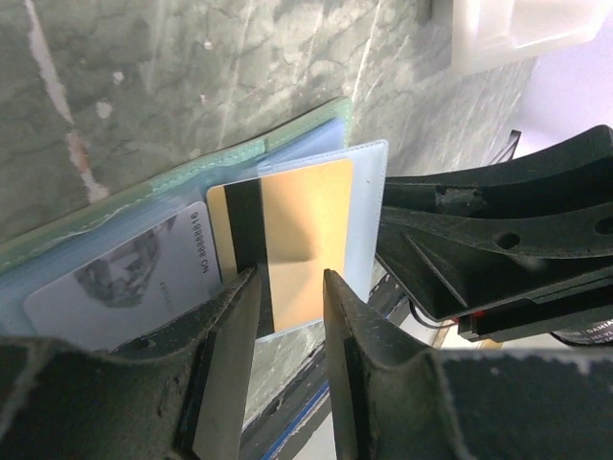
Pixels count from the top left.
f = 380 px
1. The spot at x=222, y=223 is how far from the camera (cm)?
Approximately 13cm.
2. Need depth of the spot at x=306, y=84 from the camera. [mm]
Approximately 150mm.
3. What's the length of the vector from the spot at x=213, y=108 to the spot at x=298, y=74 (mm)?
Approximately 42mm.
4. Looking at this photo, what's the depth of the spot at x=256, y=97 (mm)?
Approximately 131mm.
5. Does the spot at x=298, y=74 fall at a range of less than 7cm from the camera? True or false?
False.
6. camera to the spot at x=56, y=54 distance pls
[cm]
Approximately 8cm.
